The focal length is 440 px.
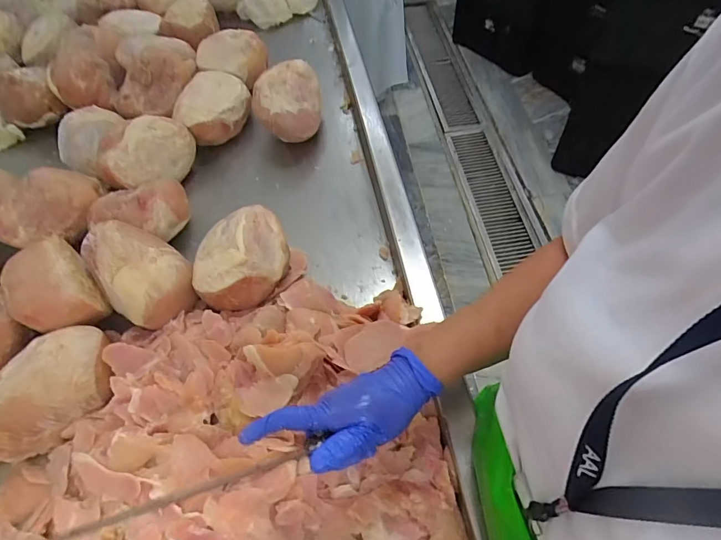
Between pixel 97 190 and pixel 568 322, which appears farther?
pixel 97 190

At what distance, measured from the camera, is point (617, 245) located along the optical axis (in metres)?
0.248

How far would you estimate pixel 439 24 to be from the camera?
2546mm

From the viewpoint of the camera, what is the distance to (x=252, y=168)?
77.0 cm

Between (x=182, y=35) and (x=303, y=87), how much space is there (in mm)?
465

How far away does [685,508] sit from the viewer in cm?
18.4

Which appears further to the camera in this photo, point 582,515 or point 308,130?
point 308,130

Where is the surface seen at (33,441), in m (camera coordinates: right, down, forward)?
(-0.366, 0.193, 0.492)

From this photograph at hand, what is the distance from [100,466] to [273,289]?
26.9 cm

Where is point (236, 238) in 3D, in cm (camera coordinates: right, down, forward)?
(-15.9, -4.0, 56.3)

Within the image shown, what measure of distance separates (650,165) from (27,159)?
1.070m

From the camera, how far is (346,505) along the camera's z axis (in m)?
0.422

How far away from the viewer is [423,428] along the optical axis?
1.596 feet

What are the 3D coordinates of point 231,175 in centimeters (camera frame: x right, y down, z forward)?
(-22.7, -16.8, 77.6)

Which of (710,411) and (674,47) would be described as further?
(674,47)

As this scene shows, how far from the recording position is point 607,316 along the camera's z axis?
0.761 feet

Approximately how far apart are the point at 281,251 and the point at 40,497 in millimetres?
388

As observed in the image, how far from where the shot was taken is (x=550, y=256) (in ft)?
1.362

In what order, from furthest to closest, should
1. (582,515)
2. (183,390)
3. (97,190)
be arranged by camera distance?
1. (97,190)
2. (183,390)
3. (582,515)

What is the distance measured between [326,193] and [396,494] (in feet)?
1.543

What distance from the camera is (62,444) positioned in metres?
0.501

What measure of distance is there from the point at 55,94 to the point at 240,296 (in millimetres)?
625

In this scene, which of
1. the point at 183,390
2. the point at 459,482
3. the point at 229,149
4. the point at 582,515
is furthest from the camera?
the point at 229,149
